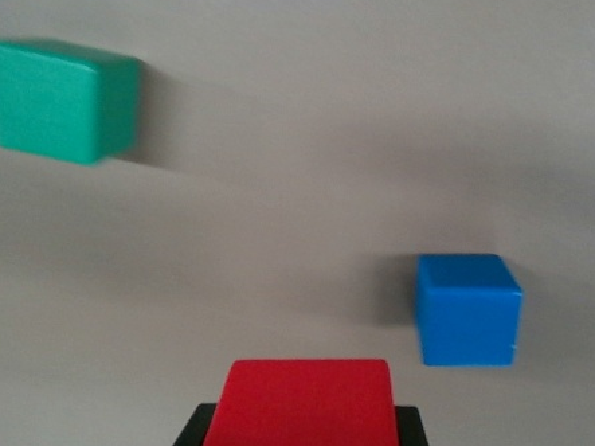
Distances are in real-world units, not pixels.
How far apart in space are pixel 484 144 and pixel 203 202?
166mm

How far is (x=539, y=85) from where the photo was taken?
0.893 feet

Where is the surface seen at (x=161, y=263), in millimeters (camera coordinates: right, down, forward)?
(-84, 26, 331)

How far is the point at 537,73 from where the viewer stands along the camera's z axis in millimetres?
270

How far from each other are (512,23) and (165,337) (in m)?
0.281

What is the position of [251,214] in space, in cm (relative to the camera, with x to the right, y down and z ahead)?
(-2.7, -0.5, 31.4)

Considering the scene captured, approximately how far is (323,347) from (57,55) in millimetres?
221

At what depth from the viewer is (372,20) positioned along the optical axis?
10.70 inches

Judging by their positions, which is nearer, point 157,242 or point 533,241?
point 533,241

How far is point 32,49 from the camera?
252 millimetres

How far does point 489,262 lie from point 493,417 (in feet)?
0.411

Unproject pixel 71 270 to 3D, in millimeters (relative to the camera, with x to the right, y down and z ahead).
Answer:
(-141, 30, 339)

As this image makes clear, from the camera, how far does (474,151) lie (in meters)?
0.287

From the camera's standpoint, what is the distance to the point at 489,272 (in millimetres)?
284

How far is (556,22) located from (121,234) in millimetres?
274

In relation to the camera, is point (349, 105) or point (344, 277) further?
point (344, 277)

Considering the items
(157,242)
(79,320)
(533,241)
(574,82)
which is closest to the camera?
(574,82)

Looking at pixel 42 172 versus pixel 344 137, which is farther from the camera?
pixel 42 172

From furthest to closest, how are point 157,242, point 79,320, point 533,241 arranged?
point 79,320 > point 157,242 > point 533,241

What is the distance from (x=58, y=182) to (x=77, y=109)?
8.5 cm

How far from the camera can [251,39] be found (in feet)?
0.924

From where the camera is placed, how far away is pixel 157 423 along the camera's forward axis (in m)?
0.374

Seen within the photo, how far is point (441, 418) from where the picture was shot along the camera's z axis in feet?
1.147
